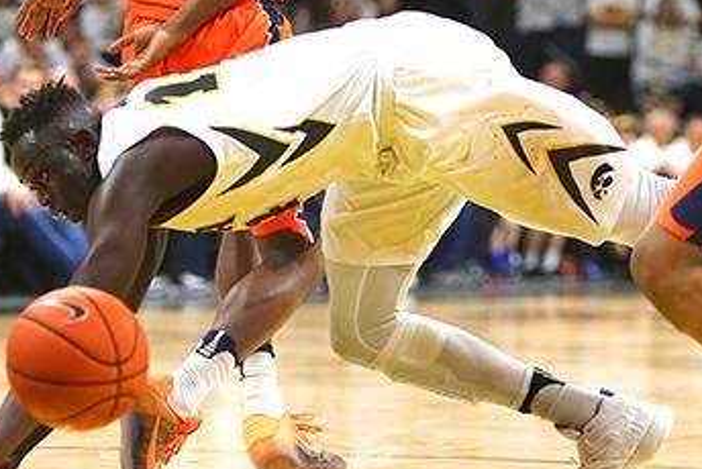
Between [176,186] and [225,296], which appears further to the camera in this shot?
[225,296]

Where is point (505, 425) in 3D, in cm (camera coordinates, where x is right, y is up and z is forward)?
(51, -63, 759)

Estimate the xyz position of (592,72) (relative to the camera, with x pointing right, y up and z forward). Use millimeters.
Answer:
(2288, 1535, 21707)

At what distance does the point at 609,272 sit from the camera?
20.5 m

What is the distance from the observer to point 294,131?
535 cm

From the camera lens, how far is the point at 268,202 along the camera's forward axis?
5.50 m

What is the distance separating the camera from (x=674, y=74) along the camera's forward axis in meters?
21.7

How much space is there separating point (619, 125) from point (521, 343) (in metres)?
7.80

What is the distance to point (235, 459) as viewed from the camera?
666 centimetres

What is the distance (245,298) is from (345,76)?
84 cm

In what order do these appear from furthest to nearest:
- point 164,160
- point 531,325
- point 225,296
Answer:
point 531,325 → point 225,296 → point 164,160

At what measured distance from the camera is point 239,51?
6324 millimetres

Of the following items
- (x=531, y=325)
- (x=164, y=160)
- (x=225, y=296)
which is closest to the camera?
(x=164, y=160)

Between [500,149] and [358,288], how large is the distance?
1.75 feet

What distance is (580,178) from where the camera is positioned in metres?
5.50

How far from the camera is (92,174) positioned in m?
5.47

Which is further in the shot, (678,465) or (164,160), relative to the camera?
(678,465)

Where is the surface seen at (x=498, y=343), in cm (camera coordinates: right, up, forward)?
(74, -55, 1156)

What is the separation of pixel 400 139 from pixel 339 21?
12.9m

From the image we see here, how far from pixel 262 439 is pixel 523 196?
0.92 meters

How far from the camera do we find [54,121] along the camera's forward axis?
17.8ft

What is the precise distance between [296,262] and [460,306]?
8.79 metres

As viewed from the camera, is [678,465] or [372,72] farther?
[678,465]
